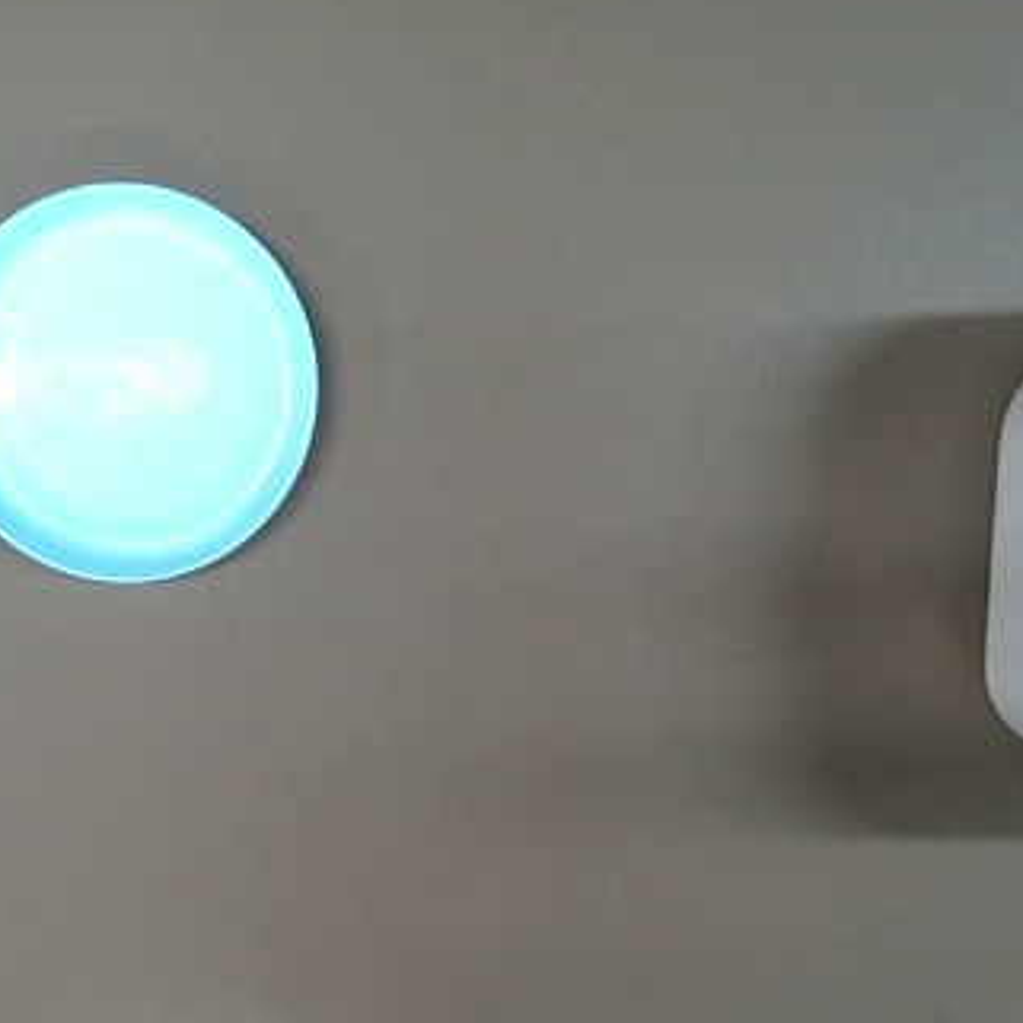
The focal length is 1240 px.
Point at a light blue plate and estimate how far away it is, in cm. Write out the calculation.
Pixel: (119, 374)
Edge pixels: (122, 186), (122, 581)
Apparent size = 581 − 186 = 395 px
True size ≈ 18.5 cm
Depth = focal length × true size ÷ apparent size = 1240 × 18.5 ÷ 395 = 58.1 cm
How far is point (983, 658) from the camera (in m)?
0.610
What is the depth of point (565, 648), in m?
0.616
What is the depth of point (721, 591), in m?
0.609
